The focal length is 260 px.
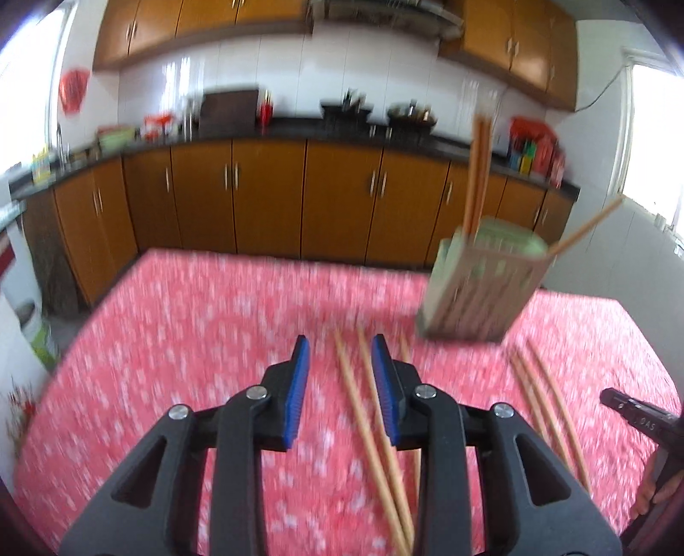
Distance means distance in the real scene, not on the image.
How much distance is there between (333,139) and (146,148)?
107.6 cm

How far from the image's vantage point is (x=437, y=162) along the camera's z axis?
124.9cm

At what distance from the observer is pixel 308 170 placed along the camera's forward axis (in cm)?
125.0

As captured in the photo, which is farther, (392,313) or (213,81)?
(213,81)

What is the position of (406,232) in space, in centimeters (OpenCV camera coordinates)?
(38.3, -27.1, 148.7)

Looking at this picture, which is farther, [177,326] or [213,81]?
[213,81]

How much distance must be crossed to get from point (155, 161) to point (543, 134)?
104.88 inches

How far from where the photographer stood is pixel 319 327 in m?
0.310

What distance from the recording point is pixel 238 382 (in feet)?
0.755

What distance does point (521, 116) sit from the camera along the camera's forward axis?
1.502 meters

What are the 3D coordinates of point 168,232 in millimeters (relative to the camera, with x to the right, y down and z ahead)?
(-1081, -296, 1370)

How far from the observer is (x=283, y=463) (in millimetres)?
172

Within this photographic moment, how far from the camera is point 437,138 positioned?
1667mm

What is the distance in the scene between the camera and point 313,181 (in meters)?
1.286

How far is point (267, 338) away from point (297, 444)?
0.129 metres

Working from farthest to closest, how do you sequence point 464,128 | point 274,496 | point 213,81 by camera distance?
point 464,128 > point 213,81 > point 274,496

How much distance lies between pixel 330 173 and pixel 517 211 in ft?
4.006

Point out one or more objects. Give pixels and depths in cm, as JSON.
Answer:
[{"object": "holder", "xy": [479, 287], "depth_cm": 25.9}, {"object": "worktop", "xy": [180, 325], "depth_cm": 27.4}]
